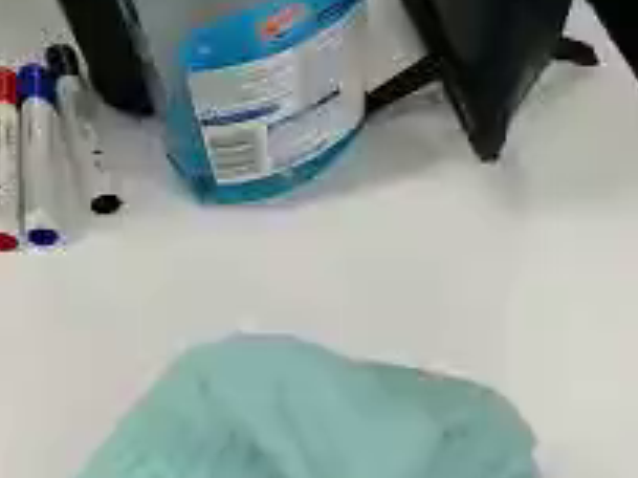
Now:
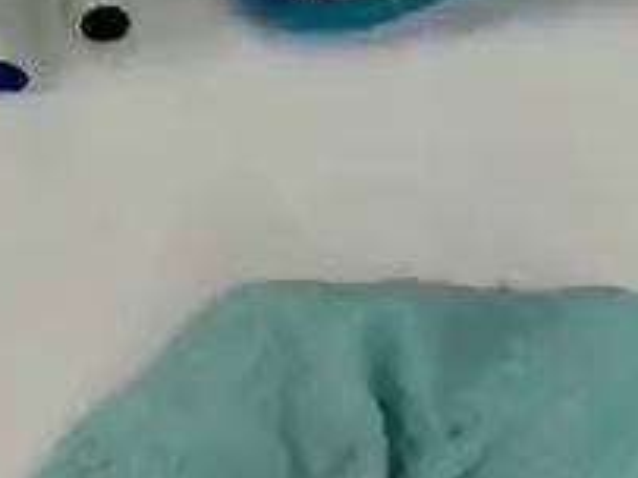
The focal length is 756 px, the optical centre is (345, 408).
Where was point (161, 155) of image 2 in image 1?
[140, 278]
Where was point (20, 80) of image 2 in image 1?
[55, 238]
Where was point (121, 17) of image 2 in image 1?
[115, 200]
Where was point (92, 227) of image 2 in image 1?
[97, 321]
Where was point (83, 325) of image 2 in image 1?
[91, 377]
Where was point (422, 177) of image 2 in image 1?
[298, 283]
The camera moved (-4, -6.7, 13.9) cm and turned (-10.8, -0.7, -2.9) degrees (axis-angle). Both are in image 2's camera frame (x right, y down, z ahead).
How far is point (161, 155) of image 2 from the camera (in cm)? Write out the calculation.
In image 1: (140, 278)
Lens distortion: small
Without the rotation = (140, 278) rotated by (10.8, 0.7, 2.9) degrees = (150, 114)
Shift in y = 114 - 155 = -41 px
Pixels from centre = 114 - 408 = -294 px
Depth = (focal length * move down - pixels from centre * move ahead) / shift = (756 * (-6.7) - (-294) * 13.9) / (-41) = (-5065.2 - (-4086.6)) / (-41) = -978.6 / (-41) = 23.9 cm
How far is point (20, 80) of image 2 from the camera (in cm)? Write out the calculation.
In image 1: (55, 238)
Lens distortion: small
Without the rotation = (55, 238) rotated by (10.8, 0.7, 2.9) degrees = (60, 65)
Shift in x = 60 - 20 = 40 px
Pixels from centre = 60 - 345 = -285 px
Depth = (focal length * move right - pixels from centre * move ahead) / shift = (756 * (-4) - (-285) * 13.9) / 40 = (-3024 - (-3961.5)) / 40 = 937.5 / 40 = 23.4 cm
